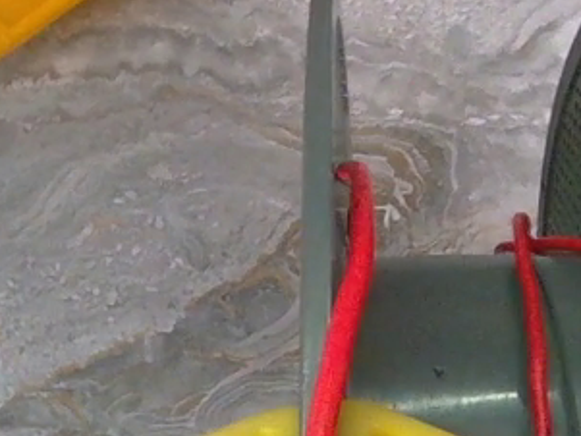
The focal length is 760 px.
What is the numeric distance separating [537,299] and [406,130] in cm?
19.0

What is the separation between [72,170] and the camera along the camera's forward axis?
329 mm

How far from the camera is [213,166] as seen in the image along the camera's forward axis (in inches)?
12.79

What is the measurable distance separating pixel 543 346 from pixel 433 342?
0.019m

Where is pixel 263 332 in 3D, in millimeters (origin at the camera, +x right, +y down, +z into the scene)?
(-11, 48, 326)

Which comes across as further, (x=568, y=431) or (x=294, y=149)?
(x=294, y=149)

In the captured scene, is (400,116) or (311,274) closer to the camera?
(311,274)

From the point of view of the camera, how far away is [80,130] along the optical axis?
0.328 meters

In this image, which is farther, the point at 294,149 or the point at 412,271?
the point at 294,149

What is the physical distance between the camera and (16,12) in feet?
0.949

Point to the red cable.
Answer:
(350, 296)

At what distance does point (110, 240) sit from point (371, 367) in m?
0.216

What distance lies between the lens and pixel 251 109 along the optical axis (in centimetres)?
32.3

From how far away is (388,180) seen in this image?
320mm

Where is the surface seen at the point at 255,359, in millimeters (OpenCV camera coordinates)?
(-15, 60, 327)

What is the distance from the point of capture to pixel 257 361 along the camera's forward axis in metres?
0.327

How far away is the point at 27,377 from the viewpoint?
0.334 meters

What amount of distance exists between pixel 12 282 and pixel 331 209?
0.915ft
